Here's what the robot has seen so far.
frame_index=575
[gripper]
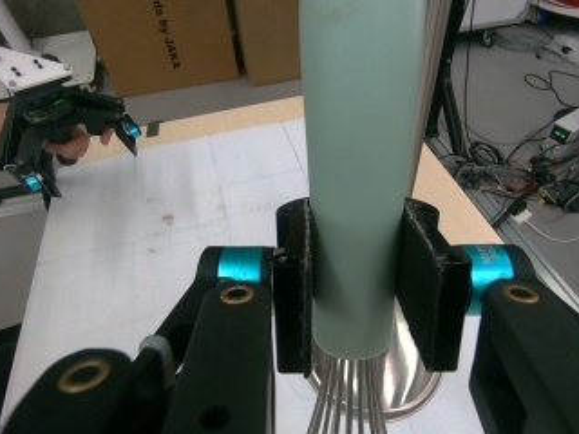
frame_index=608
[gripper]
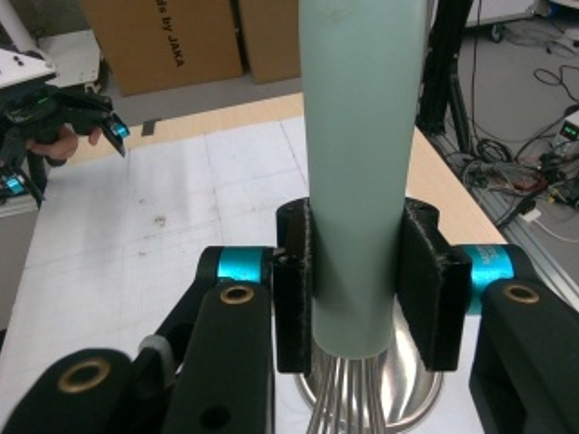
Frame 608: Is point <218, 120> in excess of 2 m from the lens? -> No
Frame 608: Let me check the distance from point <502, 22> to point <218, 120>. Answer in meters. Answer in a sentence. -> The vector from point <502, 22> to point <218, 120> has a length of 2.13 m.
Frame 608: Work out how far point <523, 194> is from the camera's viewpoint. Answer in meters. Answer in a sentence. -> Point <523, 194> lies at roughly 1.32 m from the camera.
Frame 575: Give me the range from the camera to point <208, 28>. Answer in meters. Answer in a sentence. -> In camera coordinates, point <208, 28> has a depth of 1.93 m.
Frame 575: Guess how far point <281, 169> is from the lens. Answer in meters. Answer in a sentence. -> The camera sees point <281, 169> at a depth of 0.61 m.
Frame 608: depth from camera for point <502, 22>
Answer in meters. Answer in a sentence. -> From where the picture was taken, point <502, 22> is about 2.11 m away.
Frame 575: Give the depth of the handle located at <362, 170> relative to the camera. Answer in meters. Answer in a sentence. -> The distance from the camera to the handle located at <362, 170> is 0.08 m.
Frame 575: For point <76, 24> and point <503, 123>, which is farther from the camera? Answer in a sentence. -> Of point <76, 24> and point <503, 123>, the one sitting further away is point <76, 24>.
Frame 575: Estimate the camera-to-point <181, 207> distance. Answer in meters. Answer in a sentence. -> In camera coordinates, point <181, 207> has a depth of 0.57 m.
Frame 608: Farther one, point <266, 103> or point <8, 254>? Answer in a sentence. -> Seen from the camera, of point <266, 103> and point <8, 254> the further one is point <8, 254>.
